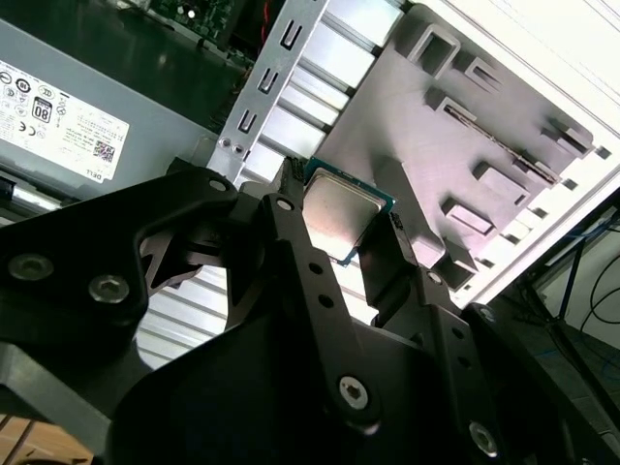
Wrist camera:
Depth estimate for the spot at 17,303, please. 5.8 cm or so.
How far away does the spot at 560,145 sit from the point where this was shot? That's 35.7 cm.
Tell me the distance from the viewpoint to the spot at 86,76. 18.8 cm.
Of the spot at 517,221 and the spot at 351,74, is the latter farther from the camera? no
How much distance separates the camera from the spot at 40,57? It's 18.4 cm away.
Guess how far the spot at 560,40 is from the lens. Looks like 31.6 cm.
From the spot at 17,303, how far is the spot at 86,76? They're about 17.1 cm apart.
